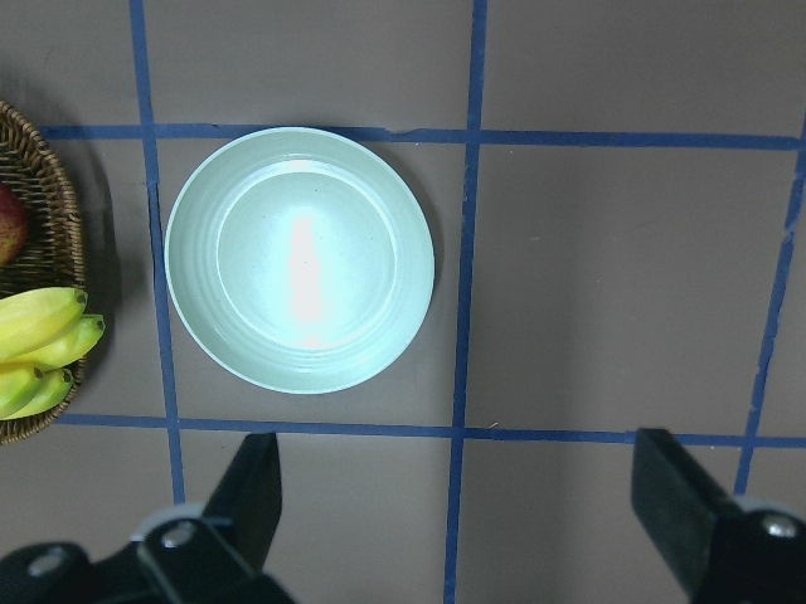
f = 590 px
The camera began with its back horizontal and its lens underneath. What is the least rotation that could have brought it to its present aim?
16°
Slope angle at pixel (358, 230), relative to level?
2°
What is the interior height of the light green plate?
18 mm
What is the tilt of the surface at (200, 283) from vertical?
61°
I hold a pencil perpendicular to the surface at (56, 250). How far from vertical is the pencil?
27°
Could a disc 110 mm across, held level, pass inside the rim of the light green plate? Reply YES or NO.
YES
